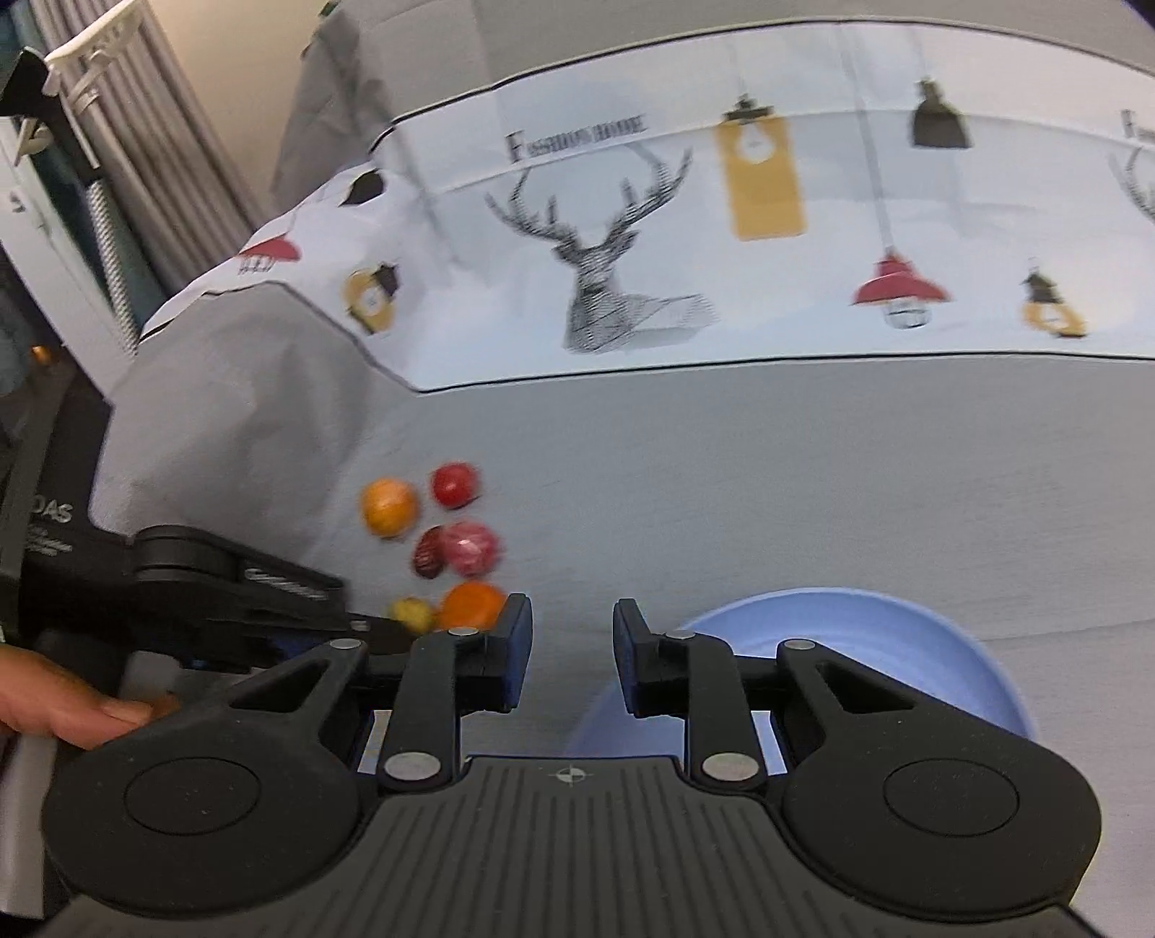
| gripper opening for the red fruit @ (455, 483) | 1.3 in |
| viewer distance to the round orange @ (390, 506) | 13.1 in |
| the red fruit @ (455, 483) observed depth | 13.3 in |
